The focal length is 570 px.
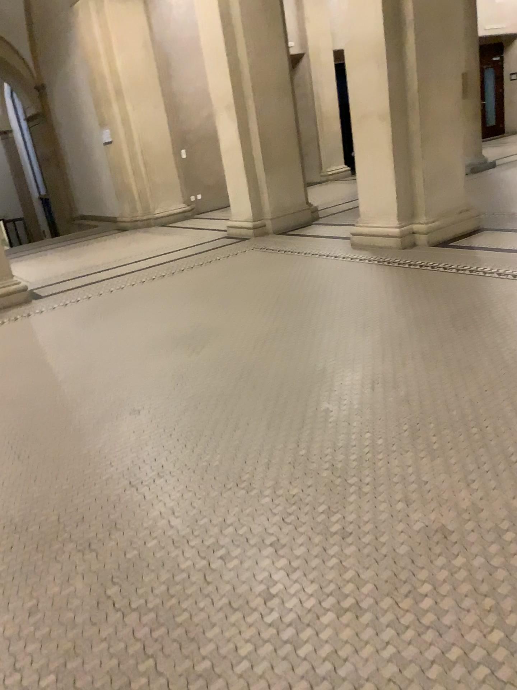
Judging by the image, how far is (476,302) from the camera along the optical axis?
3.88m

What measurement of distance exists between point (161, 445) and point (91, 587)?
910 mm

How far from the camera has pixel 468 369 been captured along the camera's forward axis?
2.98 m

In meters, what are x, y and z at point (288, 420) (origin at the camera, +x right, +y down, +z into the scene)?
(0.15, 0.41, 2.79)

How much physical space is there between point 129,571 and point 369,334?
2.25 metres

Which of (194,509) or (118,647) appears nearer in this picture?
(118,647)

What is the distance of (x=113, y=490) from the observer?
2.45 meters

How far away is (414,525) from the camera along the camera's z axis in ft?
6.38

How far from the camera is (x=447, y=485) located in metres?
2.12

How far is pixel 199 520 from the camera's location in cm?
216

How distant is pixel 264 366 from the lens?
348cm

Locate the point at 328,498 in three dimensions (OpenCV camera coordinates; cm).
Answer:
(27, 61, 216)

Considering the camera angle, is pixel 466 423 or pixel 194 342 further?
pixel 194 342

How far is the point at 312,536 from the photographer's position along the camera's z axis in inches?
77.9

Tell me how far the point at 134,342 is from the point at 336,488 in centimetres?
250

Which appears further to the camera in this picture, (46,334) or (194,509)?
(46,334)

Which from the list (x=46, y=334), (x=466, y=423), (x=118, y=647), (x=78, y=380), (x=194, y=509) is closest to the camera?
(x=118, y=647)

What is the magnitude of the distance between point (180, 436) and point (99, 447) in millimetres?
414

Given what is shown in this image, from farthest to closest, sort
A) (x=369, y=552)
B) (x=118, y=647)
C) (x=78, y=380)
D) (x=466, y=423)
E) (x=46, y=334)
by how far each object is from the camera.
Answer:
(x=46, y=334)
(x=78, y=380)
(x=466, y=423)
(x=369, y=552)
(x=118, y=647)

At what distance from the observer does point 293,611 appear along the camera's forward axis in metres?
1.68

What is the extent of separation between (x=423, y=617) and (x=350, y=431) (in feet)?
3.51

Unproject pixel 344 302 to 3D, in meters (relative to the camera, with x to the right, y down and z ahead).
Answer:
(0.67, -0.27, 4.38)

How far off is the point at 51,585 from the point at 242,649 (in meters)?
0.77
